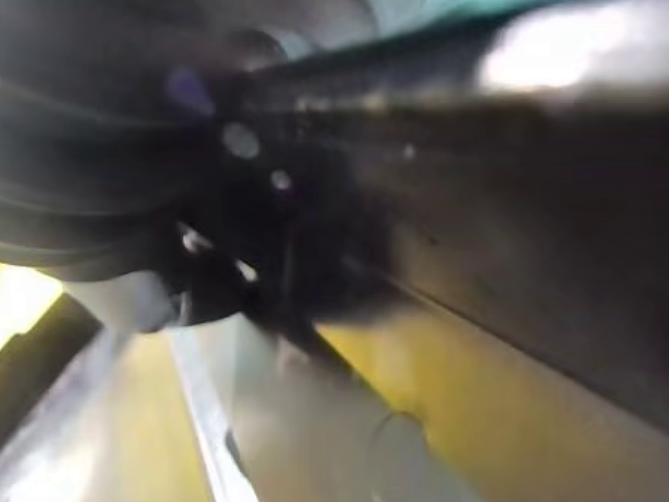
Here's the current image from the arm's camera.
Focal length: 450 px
**Question:** So how far away from us is pixel (243, 170) in this picture, in inches?
**Answer:** It's roughly 2.5 inches from the lens.

**Question:** Depth to pixel (417, 42), please. (Unit: inches)
**Answer:** Its depth is about 1.8 inches.

**Question:** Give me the depth of pixel (361, 464). (Unit: inches)
**Answer:** Its depth is about 2.0 inches.

**Question:** Need depth of pixel (370, 340) from the camera. (Unit: inches)
**Answer:** 2.4 inches, roughly.

**Question:** Which is nearer to the camera, would you say: pixel (18, 124) or pixel (288, 391)?
**Answer:** Pixel (18, 124) is the nearer one.

**Question:** Please estimate how far pixel (417, 42) lies from pixel (18, 124). (Unit: inches)
**Answer:** Around 1.4 inches.

